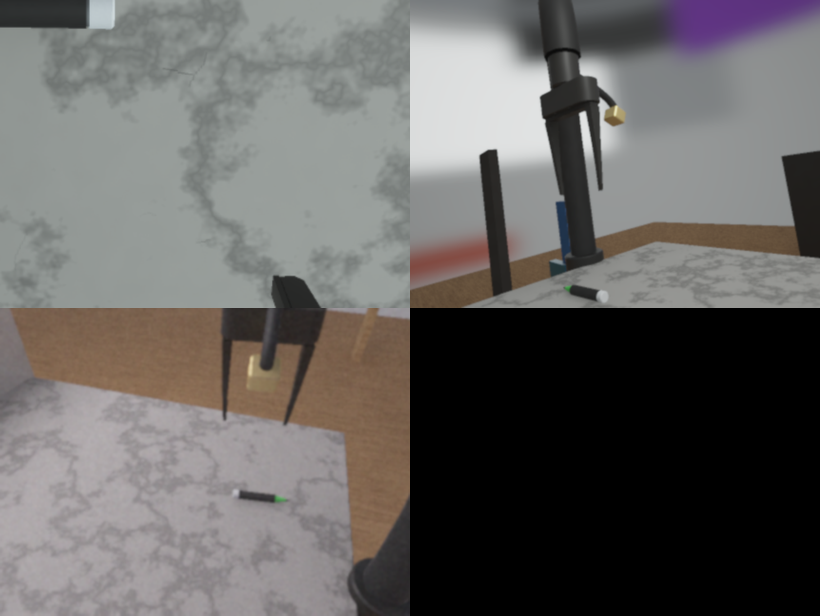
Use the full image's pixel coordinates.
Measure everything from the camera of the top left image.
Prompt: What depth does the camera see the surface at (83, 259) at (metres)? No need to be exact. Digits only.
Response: 0.34

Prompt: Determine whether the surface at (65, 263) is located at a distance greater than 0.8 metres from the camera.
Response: No.

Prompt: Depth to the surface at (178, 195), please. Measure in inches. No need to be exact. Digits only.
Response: 13

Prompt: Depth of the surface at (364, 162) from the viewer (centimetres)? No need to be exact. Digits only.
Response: 33

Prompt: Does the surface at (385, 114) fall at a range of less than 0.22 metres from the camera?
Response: No.

